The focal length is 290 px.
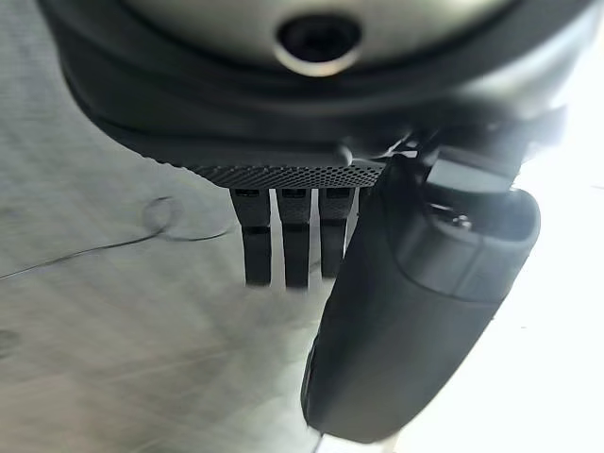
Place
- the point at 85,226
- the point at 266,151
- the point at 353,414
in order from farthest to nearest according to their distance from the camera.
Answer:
the point at 85,226 → the point at 353,414 → the point at 266,151

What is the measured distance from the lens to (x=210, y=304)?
2.915 ft

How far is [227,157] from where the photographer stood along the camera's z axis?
6.3 cm

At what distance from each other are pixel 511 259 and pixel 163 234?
0.788 meters

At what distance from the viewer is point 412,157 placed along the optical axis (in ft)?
0.187

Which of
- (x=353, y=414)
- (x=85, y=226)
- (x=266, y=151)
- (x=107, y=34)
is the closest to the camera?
(x=107, y=34)

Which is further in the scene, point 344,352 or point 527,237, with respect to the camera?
point 344,352

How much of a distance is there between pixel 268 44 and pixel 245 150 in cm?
2.1

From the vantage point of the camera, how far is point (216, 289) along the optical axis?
2.869 feet

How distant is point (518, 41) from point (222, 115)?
0.155 feet

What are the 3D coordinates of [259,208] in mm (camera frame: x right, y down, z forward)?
(-26, -13, 130)

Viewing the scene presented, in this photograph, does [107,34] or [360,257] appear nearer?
[107,34]

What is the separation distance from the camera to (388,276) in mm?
63

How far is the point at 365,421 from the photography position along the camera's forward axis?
8.6 cm

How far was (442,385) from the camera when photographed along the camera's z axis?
75 millimetres

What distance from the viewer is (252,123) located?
5.2 cm

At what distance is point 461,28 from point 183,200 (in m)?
0.755

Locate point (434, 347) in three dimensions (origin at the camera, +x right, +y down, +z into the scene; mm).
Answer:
(28, 26, 68)

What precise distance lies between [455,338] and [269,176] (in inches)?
2.58

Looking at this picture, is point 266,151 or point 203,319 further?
point 203,319

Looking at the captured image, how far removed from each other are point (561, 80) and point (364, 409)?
3.42 inches

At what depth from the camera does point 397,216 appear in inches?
2.33

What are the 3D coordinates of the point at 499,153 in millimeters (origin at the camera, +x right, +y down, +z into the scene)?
(33, -15, 51)
